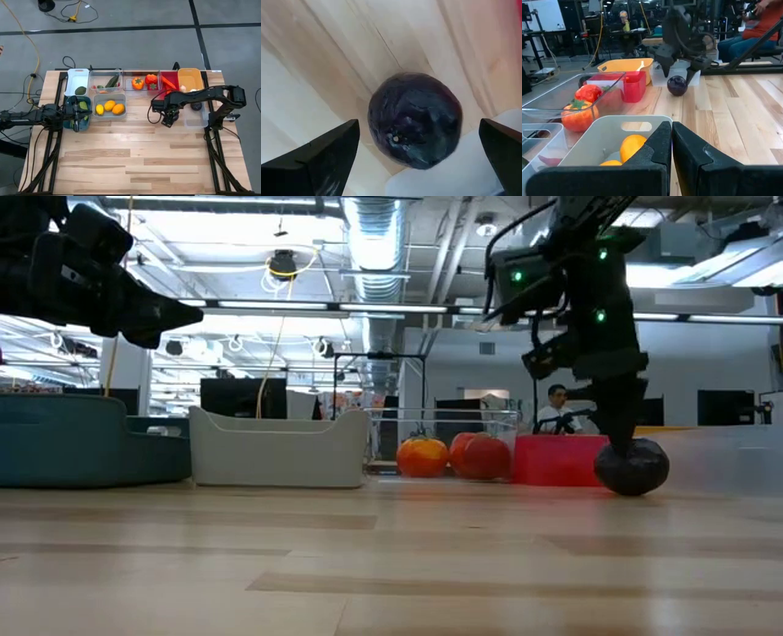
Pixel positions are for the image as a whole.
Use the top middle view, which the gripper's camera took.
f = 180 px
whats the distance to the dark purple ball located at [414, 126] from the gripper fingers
0.6 centimetres

